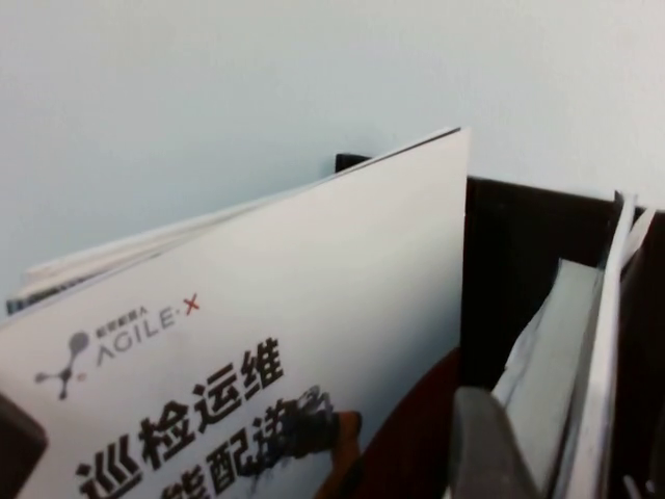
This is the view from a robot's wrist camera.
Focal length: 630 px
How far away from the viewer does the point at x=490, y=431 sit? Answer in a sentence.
Its depth is about 94 millimeters.
